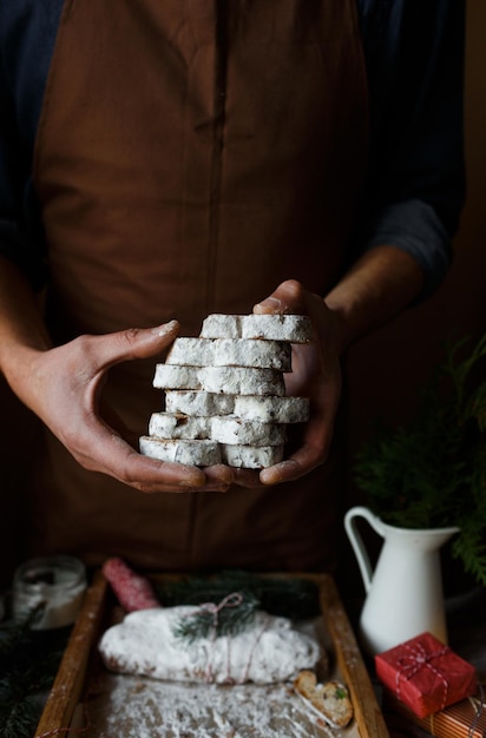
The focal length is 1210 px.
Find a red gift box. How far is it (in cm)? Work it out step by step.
Location: (426, 674)
Edge pixels: (375, 660), (475, 687)
Size in the image = √((475 − 375)² + (687 − 660)²) = 104 px
Physical size ≈ 9.8 cm
Depth = focal length × physical size ÷ size in the image = 1210 × 9.8 ÷ 104 = 114.0 cm
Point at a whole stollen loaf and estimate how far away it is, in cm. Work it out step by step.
Location: (210, 652)
Edge pixels: (99, 645), (321, 654)
Size in the image = √((321 − 99)² + (654 − 645)²) = 222 px
Physical size ≈ 21.7 cm
Depth = focal length × physical size ÷ size in the image = 1210 × 21.7 ÷ 222 = 118.3 cm
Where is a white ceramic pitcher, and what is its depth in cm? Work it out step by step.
Location: (399, 582)
Edge pixels: (393, 526), (405, 639)
Size in the image = √((405 − 393)² + (639 − 526)²) = 114 px
Physical size ≈ 11.6 cm
Depth = focal length × physical size ÷ size in the image = 1210 × 11.6 ÷ 114 = 123.1 cm
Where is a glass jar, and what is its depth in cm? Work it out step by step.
Location: (50, 590)
Edge pixels: (14, 614), (83, 565)
Size in the image = √((83 − 14)² + (614 − 565)²) = 85 px
Physical size ≈ 9.1 cm
Depth = focal length × physical size ÷ size in the image = 1210 × 9.1 ÷ 85 = 129.5 cm
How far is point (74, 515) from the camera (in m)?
1.372
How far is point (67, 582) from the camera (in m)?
1.320
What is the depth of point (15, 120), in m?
1.293
